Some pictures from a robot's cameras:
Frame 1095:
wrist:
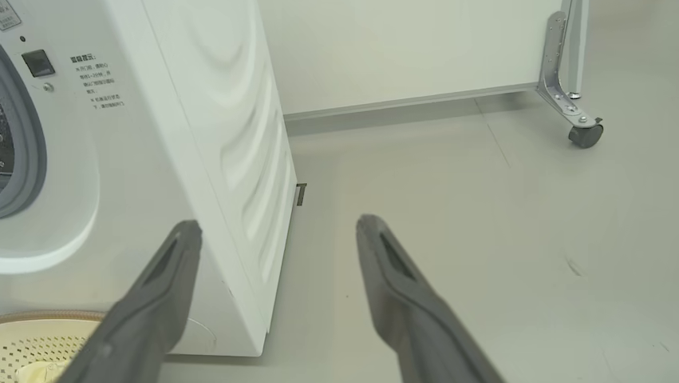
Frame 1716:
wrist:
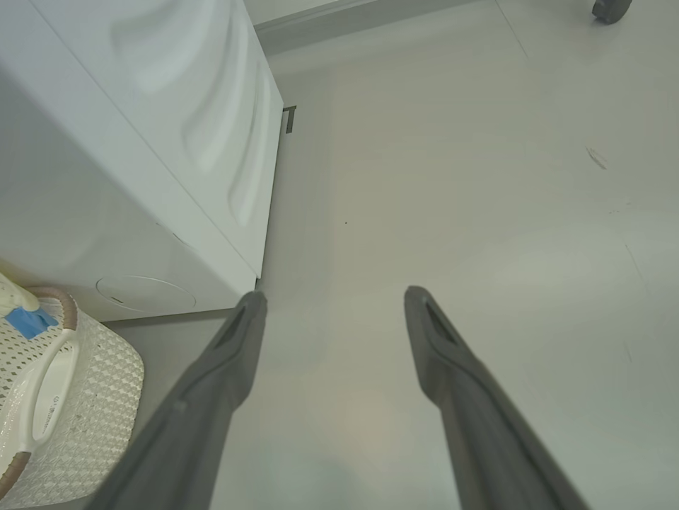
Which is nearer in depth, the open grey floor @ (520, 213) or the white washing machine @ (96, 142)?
The white washing machine.
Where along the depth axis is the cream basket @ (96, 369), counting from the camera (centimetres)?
Around 37.3 centimetres.
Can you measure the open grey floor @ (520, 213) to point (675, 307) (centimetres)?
Around 18.6 centimetres.
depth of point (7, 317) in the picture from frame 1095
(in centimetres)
Around 51.5 centimetres.
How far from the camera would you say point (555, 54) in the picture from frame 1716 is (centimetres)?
Around 59.9 centimetres.
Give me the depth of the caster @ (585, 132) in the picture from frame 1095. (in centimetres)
Around 88.4 centimetres.
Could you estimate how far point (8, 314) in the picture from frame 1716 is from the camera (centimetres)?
Around 40.5 centimetres.
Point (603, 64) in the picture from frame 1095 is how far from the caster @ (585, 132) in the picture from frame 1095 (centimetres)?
Around 43.7 centimetres.
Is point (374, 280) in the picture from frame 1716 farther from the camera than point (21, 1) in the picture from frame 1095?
Yes.
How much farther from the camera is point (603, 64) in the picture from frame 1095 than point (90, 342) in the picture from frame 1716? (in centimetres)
81.0 centimetres.
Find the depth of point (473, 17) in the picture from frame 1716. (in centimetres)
Around 71.8 centimetres.
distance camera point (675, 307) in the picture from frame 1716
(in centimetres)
Around 34.9 centimetres.
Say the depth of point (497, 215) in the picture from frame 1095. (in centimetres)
Around 78.0 centimetres.
